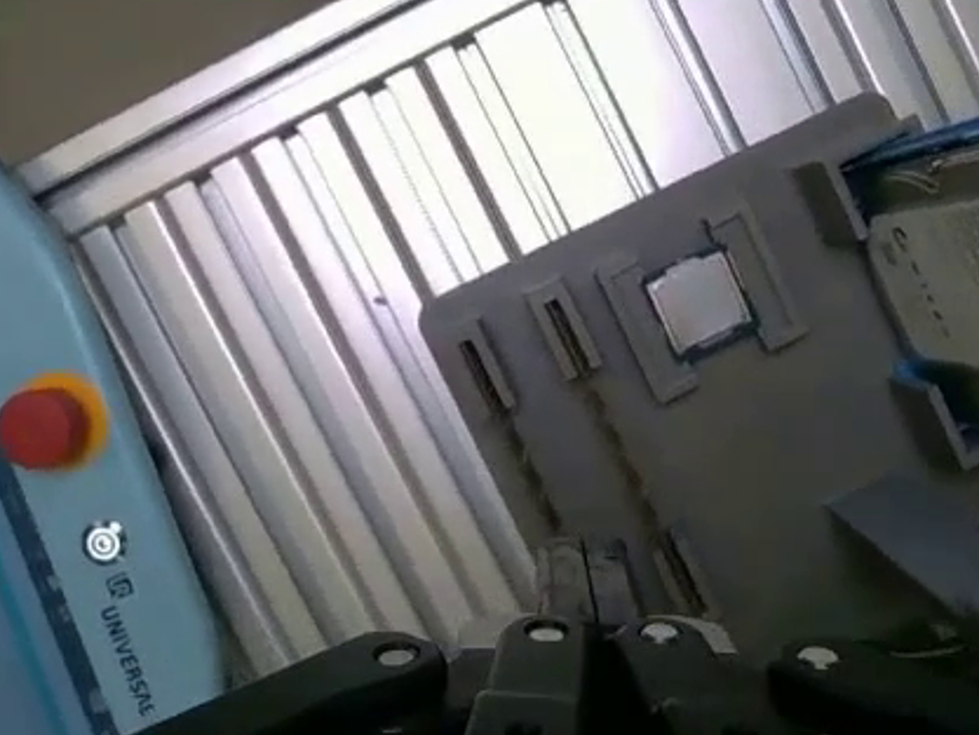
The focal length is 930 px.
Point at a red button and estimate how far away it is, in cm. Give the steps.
Location: (41, 421)
Edges: (43, 388), (43, 468)
Size in pixels = 468 - 388 = 80 px
Actual size ≈ 2.8 cm
Depth = focal length · actual size / size in pixels = 930 · 2.8 / 80 = 32.5 cm
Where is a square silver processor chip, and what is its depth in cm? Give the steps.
Location: (698, 301)
Edges: (681, 261), (718, 342)
Size in pixels = √((718 - 681)² + (342 - 261)²) = 89 px
Actual size ≈ 3.5 cm
Depth = focal length · actual size / size in pixels = 930 · 3.5 / 89 = 36.6 cm
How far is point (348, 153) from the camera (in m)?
0.373
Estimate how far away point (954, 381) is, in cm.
33.6
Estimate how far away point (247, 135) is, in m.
0.371
